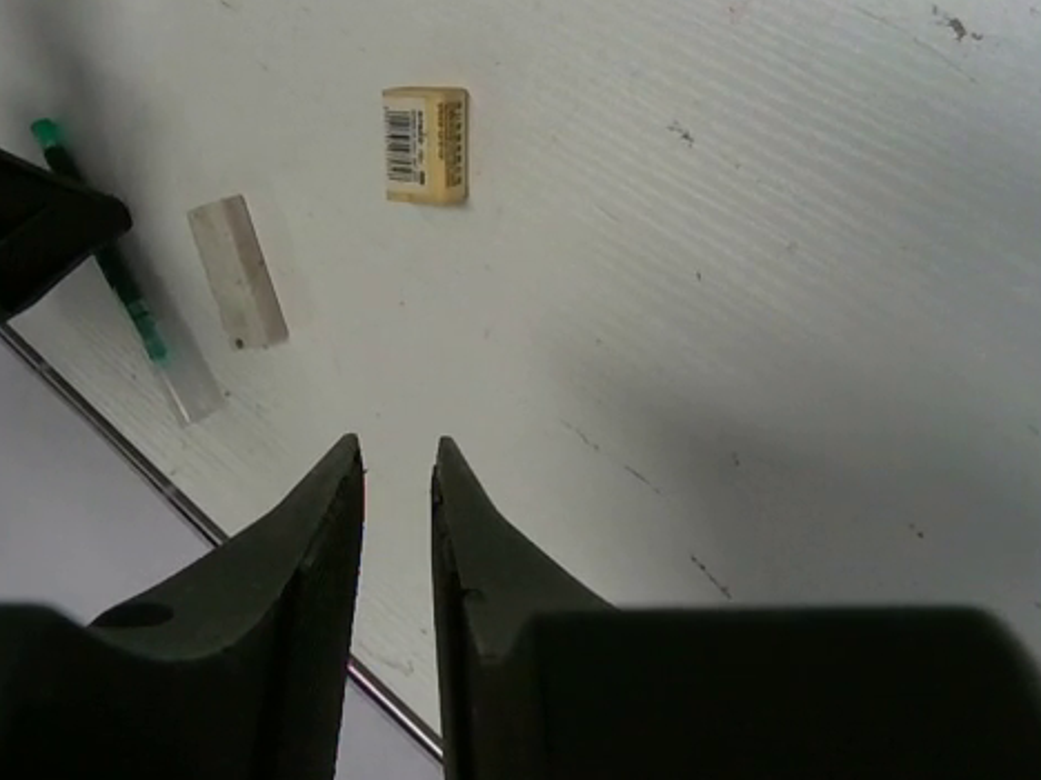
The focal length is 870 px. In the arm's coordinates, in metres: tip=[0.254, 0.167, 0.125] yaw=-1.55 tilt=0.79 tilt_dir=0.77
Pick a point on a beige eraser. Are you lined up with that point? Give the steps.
Beige eraser: at (425, 121)
Going straight down, the gripper lands at: (648, 305)
Offset right in the image: about -0.064 m
Offset up in the image: about 0.046 m
Image right, in the arm's axes = (cos(yaw), sin(yaw)) = (cos(-1.55), sin(-1.55)) = (0.021, -1.000)
Image up, in the arm's axes = (-sin(yaw), cos(yaw)) = (1.000, 0.021)
Move = offset right * image right + offset up * image up = -0.064 * (0.021, -1.000) + 0.046 * (1.000, 0.021) = (0.045, 0.065) m
Goal = tip + move = (0.254, 0.167) + (0.045, 0.065) = (0.299, 0.232) m
Length of the move = sqrt(0.045^2 + 0.065^2) = 0.079 m
Lined up (within 0.02 m)? 0.079 >= 0.02, so no
